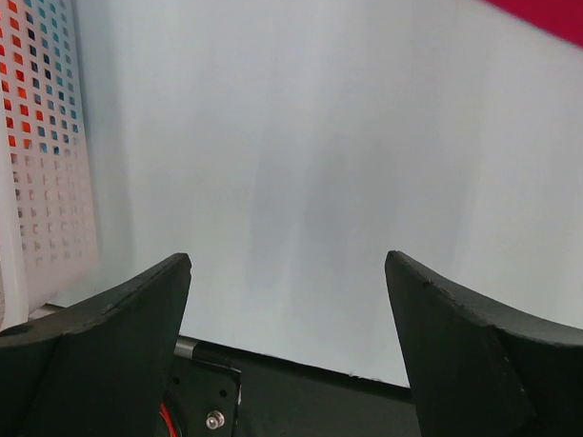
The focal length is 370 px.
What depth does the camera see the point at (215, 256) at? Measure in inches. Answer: 11.3in
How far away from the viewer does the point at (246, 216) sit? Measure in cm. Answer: 28.0cm
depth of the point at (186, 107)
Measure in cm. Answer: 28.4cm
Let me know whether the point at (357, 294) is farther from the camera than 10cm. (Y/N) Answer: Y
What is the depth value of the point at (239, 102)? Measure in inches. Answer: 10.8in
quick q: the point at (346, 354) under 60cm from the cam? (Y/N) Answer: Y
